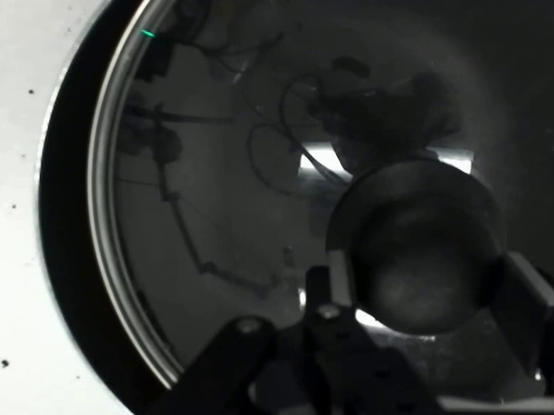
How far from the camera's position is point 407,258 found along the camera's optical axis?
15.2 cm

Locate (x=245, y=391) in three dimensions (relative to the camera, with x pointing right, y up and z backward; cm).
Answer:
(-0.6, -3.6, -10.1)

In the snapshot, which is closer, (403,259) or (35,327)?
(403,259)

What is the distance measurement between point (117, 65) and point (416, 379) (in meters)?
0.16

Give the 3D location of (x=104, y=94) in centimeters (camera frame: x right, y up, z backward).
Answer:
(-6.4, 4.2, -20.3)

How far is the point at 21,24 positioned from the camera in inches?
11.16

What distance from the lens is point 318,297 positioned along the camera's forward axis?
5.53 inches

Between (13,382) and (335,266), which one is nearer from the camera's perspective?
(335,266)

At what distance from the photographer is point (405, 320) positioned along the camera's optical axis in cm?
15.4

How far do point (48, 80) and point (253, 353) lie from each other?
23.6cm

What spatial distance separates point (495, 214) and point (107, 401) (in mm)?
276

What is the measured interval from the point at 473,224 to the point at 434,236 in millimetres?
12

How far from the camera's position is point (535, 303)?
0.13 metres

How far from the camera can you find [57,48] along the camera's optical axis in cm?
28.7

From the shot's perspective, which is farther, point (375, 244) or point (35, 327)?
point (35, 327)

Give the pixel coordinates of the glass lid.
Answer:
(240,204)

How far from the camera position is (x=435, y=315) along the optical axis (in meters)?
0.15

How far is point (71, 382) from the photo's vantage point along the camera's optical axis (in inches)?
13.05
